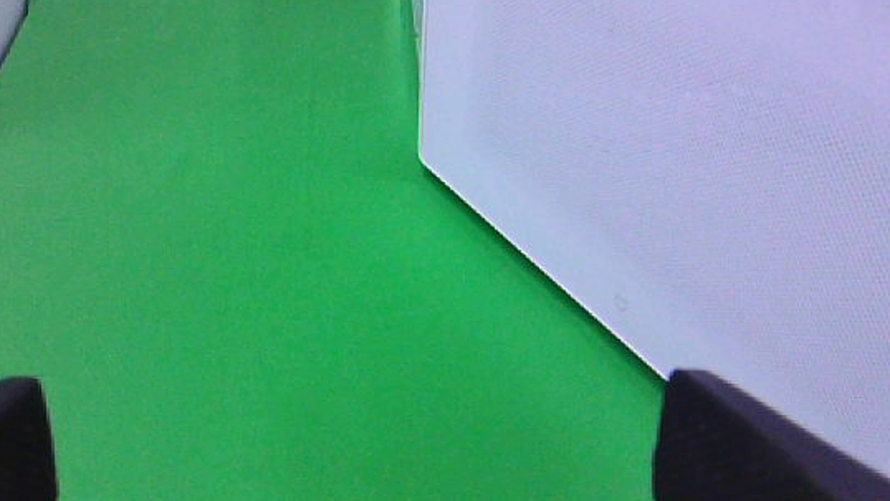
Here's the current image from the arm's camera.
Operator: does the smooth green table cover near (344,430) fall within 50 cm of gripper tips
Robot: Yes
